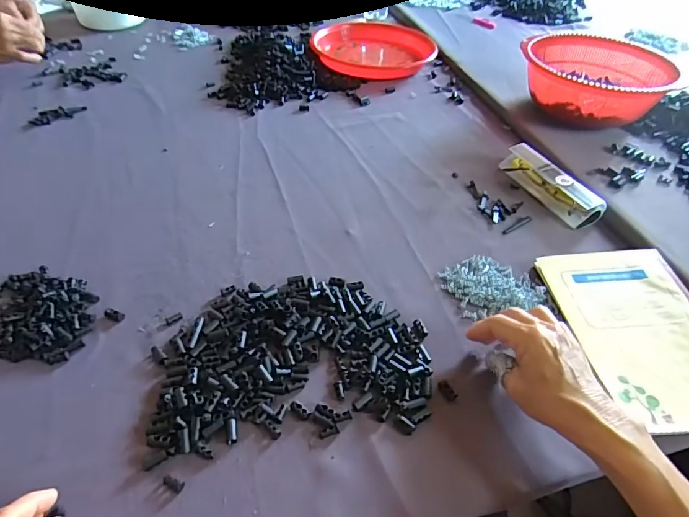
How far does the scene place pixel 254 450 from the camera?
36.1 cm

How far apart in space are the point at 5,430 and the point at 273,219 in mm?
339

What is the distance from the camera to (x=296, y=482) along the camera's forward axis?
34.4cm

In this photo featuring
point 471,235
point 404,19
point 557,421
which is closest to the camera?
point 557,421

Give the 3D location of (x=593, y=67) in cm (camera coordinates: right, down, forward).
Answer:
(46.5, -35.7, 83.4)

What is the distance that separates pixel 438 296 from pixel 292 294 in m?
0.159

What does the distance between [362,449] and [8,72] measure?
3.190 feet

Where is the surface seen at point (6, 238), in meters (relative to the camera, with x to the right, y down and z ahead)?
(-0.399, -0.023, 0.528)

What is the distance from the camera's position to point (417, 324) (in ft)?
1.484

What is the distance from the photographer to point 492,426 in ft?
1.262

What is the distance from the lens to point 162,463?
34.8 centimetres

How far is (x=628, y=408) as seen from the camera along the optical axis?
388 mm

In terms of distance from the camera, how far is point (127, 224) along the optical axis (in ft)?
1.861

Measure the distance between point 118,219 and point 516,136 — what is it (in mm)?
618

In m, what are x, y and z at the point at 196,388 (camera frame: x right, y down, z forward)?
(-0.128, 0.113, 0.386)

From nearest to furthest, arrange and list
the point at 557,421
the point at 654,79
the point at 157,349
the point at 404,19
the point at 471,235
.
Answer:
the point at 557,421
the point at 157,349
the point at 471,235
the point at 654,79
the point at 404,19

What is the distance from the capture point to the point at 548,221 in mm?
589

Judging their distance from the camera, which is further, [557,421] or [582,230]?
[582,230]

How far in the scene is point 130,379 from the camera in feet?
1.327

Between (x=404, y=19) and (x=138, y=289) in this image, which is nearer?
(x=138, y=289)

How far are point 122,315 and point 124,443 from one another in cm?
13.5

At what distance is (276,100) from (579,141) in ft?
1.687

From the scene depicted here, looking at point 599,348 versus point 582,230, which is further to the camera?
point 582,230
